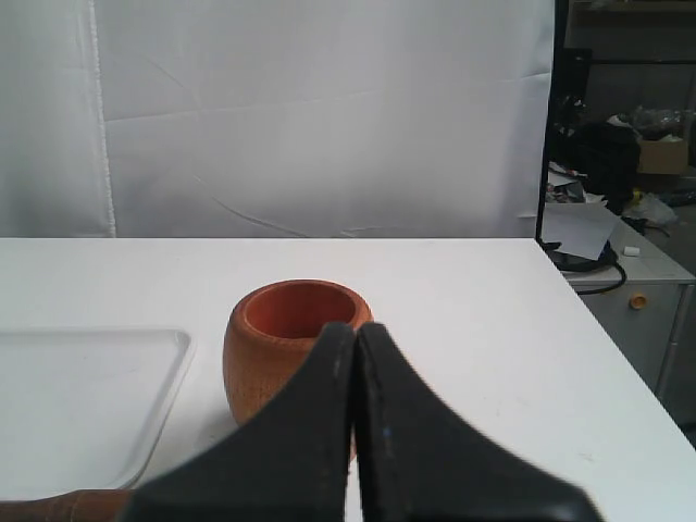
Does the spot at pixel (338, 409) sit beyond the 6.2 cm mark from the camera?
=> yep
